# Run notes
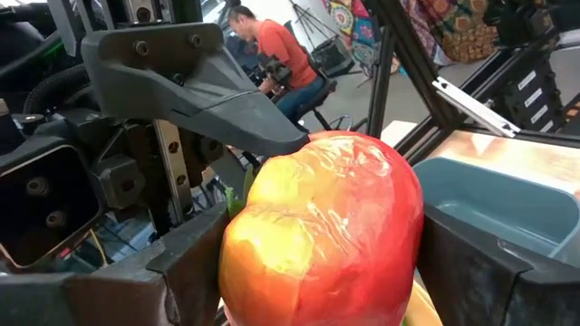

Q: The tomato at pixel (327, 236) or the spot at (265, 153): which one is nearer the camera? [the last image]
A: the tomato at pixel (327, 236)
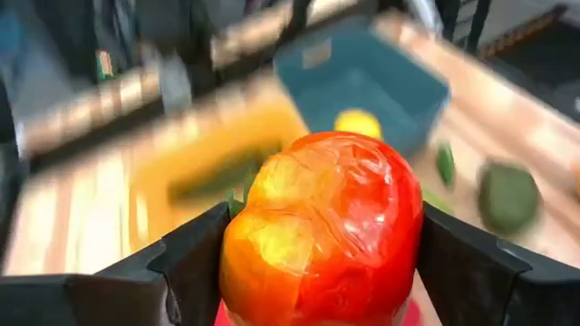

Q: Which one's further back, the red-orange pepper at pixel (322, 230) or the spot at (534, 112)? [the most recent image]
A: the spot at (534, 112)
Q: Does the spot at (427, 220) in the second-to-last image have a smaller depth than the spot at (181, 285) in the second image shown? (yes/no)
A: no
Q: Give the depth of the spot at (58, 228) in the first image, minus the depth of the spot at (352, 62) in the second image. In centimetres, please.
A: -31.5cm
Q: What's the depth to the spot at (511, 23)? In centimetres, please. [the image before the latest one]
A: approximately 56.1cm
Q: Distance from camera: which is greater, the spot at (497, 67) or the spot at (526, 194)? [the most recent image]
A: the spot at (497, 67)
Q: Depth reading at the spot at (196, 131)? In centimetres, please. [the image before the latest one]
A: approximately 10.9cm
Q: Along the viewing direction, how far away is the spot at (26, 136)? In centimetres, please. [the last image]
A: approximately 57.5cm
